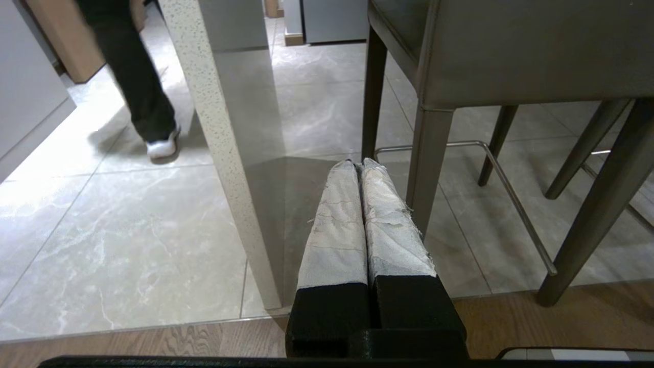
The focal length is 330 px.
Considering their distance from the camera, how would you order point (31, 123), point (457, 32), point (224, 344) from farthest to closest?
point (31, 123) → point (224, 344) → point (457, 32)

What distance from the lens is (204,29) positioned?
14.23 inches

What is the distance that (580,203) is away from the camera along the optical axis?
3.351 ft

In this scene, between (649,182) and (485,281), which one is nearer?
(485,281)

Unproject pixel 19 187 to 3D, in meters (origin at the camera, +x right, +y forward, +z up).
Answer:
(-1.088, 1.165, -0.003)

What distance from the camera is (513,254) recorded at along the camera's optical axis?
35.06 inches

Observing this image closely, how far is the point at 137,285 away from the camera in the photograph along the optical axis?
0.850 m

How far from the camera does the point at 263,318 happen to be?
780mm

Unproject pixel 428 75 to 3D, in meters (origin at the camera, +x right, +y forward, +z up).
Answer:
(0.121, 0.397, 0.132)

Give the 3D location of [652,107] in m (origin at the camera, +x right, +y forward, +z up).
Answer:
(0.460, 0.465, 0.111)

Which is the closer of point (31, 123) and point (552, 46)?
point (552, 46)

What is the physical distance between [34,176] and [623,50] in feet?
5.369

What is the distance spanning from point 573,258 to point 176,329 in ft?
2.870

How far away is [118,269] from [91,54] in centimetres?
152.0

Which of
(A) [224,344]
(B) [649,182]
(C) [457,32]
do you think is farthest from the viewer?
(B) [649,182]

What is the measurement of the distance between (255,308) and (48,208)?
0.818 meters

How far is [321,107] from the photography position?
4.967 feet

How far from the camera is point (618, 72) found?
0.400m

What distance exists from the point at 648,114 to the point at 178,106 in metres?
1.586

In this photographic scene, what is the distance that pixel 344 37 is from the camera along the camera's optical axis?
2.051 metres

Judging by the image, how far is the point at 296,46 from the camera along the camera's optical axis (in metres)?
2.080

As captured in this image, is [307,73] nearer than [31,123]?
No

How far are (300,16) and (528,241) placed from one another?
173.5 centimetres
